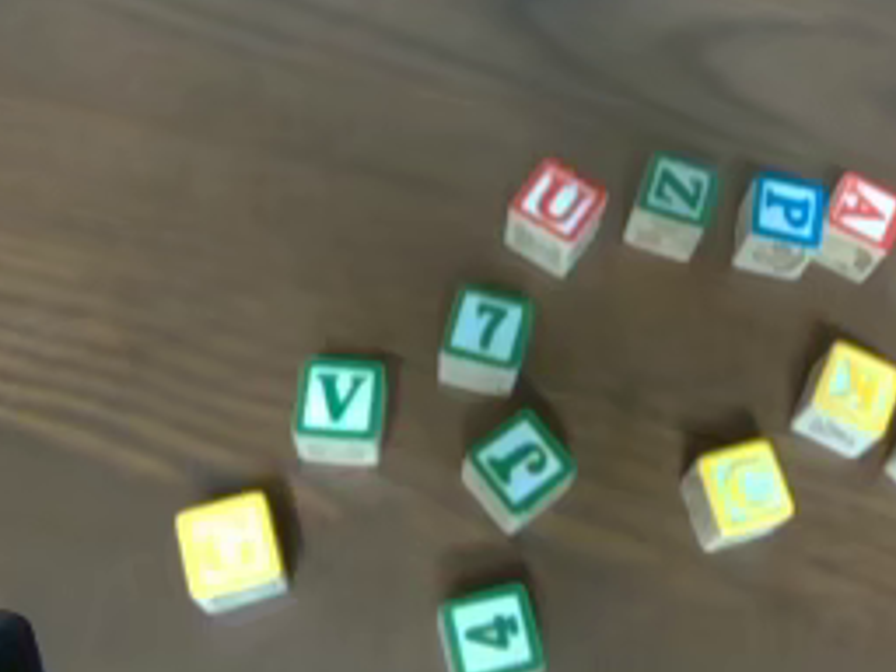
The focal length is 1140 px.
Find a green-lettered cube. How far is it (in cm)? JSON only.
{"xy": [488, 624], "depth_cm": 38.6}
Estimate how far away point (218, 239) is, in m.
0.465
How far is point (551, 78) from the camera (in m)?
0.522
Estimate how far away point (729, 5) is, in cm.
55.4
